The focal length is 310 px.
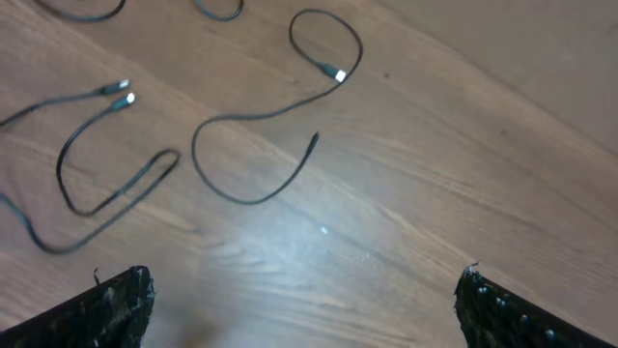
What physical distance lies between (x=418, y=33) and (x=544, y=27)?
8.20 inches

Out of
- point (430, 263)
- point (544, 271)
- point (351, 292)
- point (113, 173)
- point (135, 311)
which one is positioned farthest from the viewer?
point (544, 271)

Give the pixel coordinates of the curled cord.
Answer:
(338, 73)

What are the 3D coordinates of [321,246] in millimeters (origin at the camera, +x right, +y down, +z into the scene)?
(16, 108, 470)

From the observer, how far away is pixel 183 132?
18.06 inches

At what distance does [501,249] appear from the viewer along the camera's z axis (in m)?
0.55

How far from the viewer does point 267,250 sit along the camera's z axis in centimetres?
44.9

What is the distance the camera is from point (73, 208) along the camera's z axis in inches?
15.74

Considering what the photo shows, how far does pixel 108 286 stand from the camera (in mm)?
76

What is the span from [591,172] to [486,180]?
0.915 ft

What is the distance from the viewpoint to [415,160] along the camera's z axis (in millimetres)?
551

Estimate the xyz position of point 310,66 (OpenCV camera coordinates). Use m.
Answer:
(0.001, -0.187, 0.541)

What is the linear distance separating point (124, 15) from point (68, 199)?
28.7cm

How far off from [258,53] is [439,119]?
0.35 metres

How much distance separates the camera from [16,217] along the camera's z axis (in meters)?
0.38

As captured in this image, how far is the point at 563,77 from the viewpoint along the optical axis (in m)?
0.59

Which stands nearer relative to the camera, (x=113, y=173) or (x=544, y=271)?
(x=113, y=173)

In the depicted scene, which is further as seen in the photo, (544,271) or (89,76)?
(544,271)
